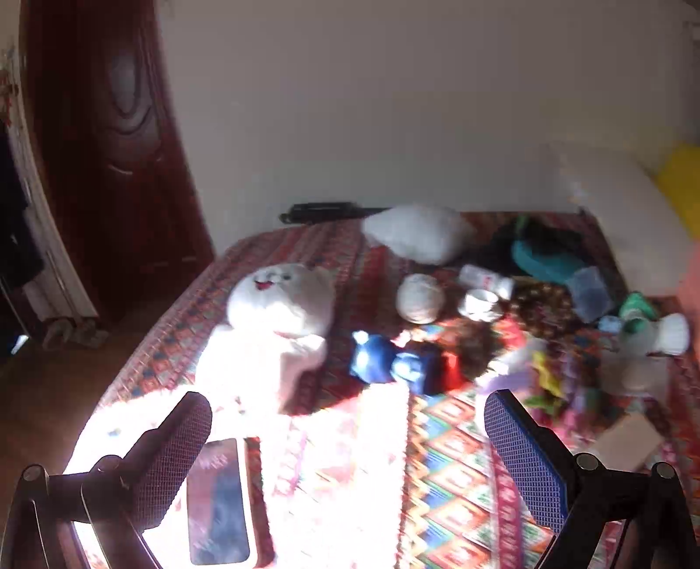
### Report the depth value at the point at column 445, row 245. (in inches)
21.1

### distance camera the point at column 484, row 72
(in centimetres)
60.3

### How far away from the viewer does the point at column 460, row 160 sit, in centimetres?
74.8

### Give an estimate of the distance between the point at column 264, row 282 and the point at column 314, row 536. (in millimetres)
301

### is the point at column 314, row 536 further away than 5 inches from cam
Yes.

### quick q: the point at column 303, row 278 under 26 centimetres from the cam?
No.

